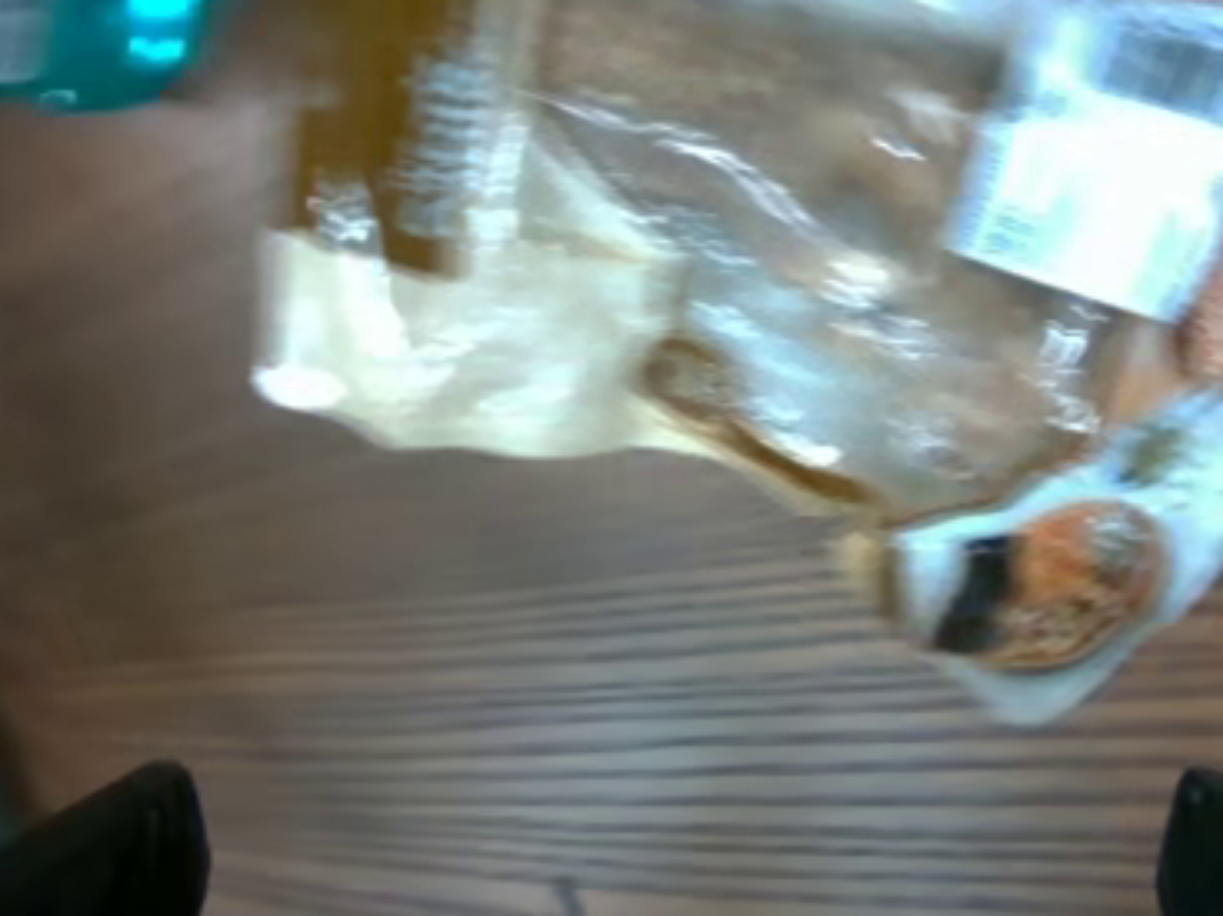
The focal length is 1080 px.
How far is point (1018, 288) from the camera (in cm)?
19.4
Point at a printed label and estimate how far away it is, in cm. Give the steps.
Pixel: (1148, 84)
Opposite edges: (1074, 291), (1175, 1)
Span in the image = sqrt((1175 - 1074)**2 + (291 - 1)**2) = 307 px
Physical span ~ 5.0 cm
Distance from the camera = focal length * physical span / span in the image = 1080 * 5.0 / 307 = 17.6 cm
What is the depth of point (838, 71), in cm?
20.3
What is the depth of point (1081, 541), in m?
0.203
